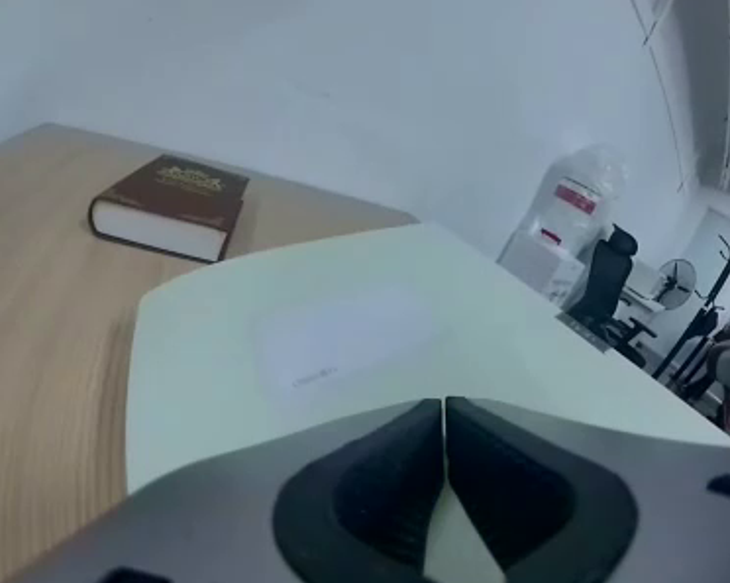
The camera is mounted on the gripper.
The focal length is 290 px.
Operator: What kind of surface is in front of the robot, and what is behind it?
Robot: It is a light wood-grain tabletop with a plain pale wall behind it.
Operator: If you measured straight from the book at (169, 207) to point (558, 59) with a ruler, what would you get?
Robot: 127.0 cm.
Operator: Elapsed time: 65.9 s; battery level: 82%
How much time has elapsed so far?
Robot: The elapsed time is 65.9 seconds.
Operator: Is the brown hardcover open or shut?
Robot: Shut
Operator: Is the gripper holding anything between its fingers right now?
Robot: No, nothing visible
